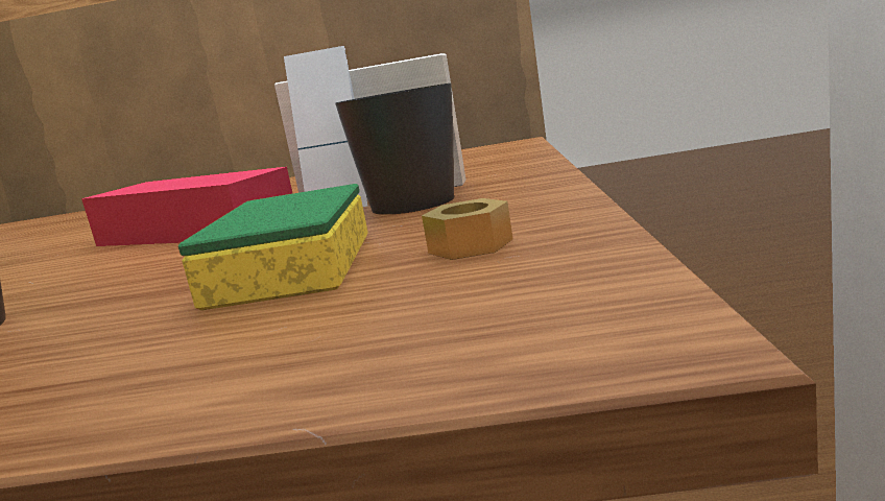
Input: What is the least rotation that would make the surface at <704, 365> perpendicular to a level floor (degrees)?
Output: 90°
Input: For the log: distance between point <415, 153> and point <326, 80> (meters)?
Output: 0.116 metres
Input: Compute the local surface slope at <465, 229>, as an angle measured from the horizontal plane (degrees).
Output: 90°
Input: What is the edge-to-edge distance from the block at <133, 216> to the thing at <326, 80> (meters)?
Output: 0.008 metres
